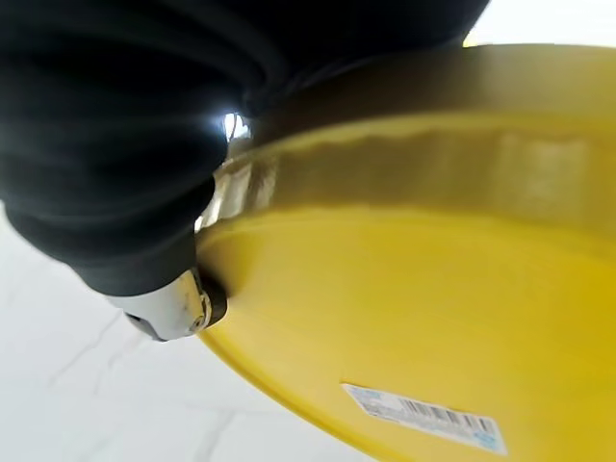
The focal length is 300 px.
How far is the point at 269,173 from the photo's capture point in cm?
7.9

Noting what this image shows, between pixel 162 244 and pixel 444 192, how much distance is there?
0.06 meters

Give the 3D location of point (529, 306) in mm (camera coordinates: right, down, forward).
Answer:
(56, 14, 73)

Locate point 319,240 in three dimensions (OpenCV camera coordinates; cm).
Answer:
(0.7, -0.2, 8.5)

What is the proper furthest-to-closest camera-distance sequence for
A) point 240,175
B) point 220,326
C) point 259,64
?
point 220,326, point 240,175, point 259,64

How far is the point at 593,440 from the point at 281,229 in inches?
5.32

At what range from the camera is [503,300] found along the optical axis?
2.96 inches

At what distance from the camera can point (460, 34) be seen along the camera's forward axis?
63 mm

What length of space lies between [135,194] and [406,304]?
0.250 feet

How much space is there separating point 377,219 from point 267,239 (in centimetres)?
3.4

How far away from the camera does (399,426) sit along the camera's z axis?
15.7 cm

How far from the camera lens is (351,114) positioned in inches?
2.68

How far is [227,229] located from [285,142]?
30mm

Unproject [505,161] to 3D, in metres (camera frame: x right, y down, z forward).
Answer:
(0.043, -0.017, 0.061)

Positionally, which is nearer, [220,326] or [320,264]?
[320,264]

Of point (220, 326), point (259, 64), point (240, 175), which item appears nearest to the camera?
point (259, 64)

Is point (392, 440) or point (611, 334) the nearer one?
point (611, 334)

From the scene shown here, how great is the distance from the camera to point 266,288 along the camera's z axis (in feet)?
0.36

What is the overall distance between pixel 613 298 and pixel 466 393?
67mm

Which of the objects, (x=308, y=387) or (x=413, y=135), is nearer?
(x=413, y=135)

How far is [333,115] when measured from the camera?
70 millimetres

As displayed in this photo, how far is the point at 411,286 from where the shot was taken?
0.09 m

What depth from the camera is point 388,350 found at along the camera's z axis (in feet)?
0.37
